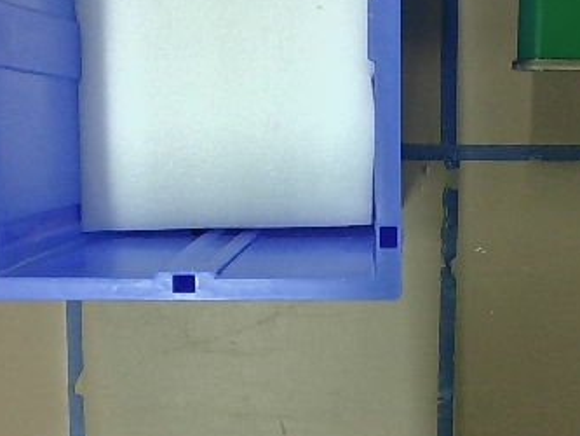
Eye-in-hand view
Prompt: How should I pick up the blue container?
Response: Grip its rim firmly and keep it level.

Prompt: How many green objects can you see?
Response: Just one.

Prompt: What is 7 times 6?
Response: 42.

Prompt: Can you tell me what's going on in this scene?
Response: A blue plastic bin holding a large white piece, possibly foam, sits on a tan surface marked with strips of blue tape. Part of a green object shows in the upper right corner.

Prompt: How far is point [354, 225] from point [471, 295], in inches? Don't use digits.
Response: Four inches.

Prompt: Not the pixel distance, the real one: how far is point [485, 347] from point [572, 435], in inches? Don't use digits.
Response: Three inches.

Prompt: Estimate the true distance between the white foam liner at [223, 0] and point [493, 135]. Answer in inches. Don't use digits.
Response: Seven inches.

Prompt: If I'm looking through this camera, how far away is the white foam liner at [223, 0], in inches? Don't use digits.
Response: Eighteen inches.

